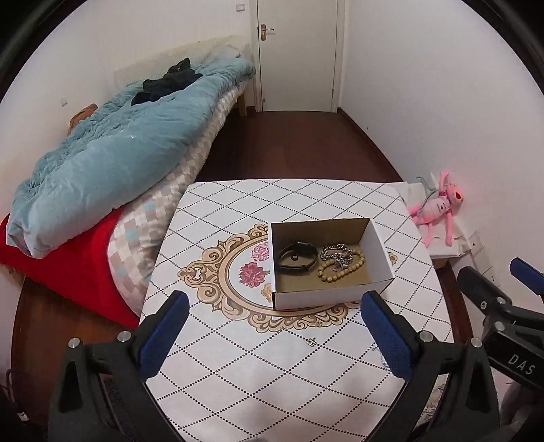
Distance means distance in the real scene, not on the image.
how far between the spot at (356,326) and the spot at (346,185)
341mm
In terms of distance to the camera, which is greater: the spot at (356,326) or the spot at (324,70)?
the spot at (324,70)
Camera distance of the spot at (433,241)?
670mm
